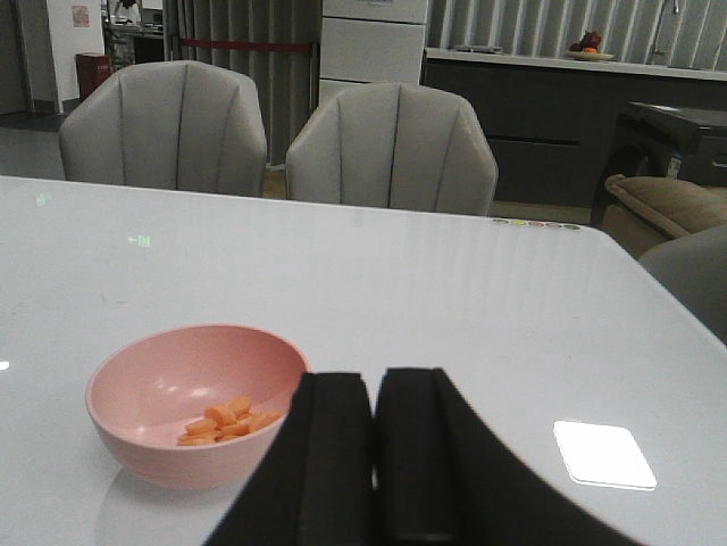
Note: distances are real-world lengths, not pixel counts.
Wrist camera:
Judging from the image, how far is pixel 643,120 from pixel 333,195?
=> 127.2 cm.
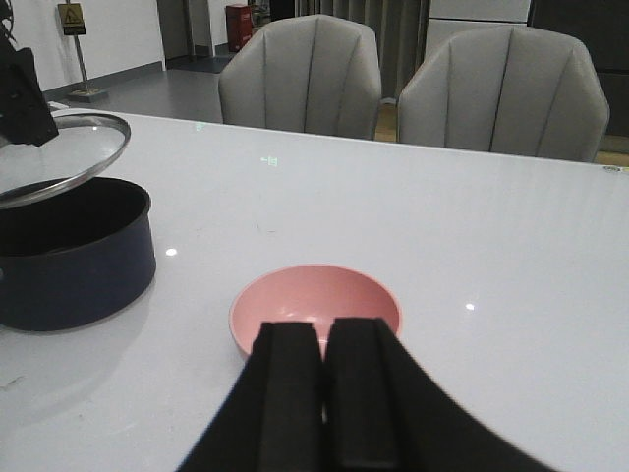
Judging from the image, how far is pixel 228,188 from pixel 234,400?
=> 66.0 cm.
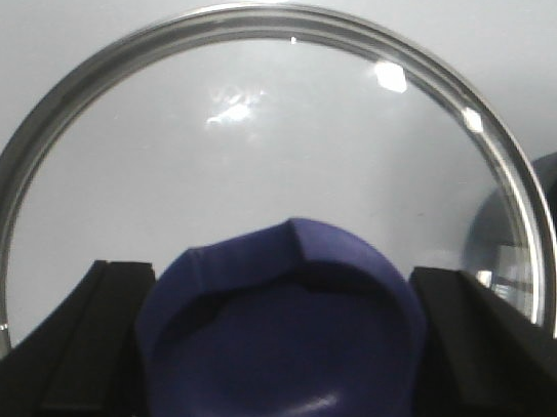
Judging from the image, how far is pixel 514,128 from pixel 519,30?
=> 6.0 cm.
